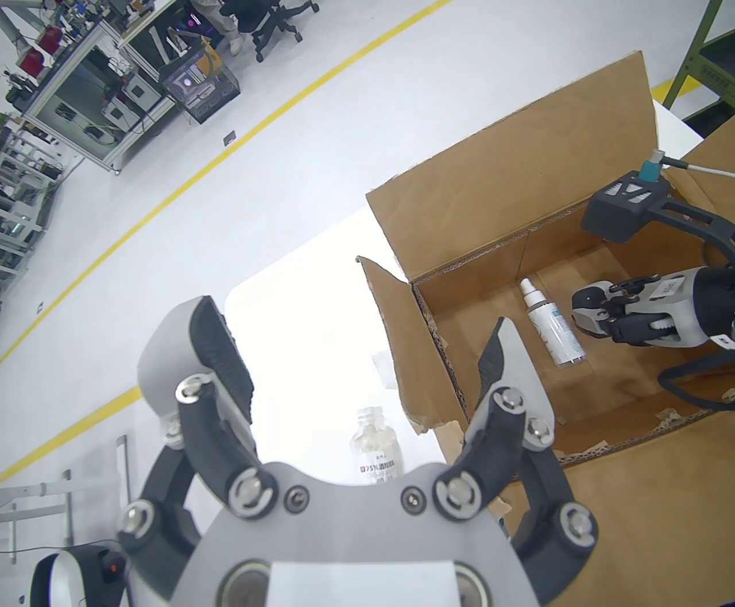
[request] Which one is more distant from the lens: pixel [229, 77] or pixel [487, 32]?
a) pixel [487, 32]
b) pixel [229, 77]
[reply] b
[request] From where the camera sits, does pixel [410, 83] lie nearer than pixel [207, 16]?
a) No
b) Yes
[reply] b
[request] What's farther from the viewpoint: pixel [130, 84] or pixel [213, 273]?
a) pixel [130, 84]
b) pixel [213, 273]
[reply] a
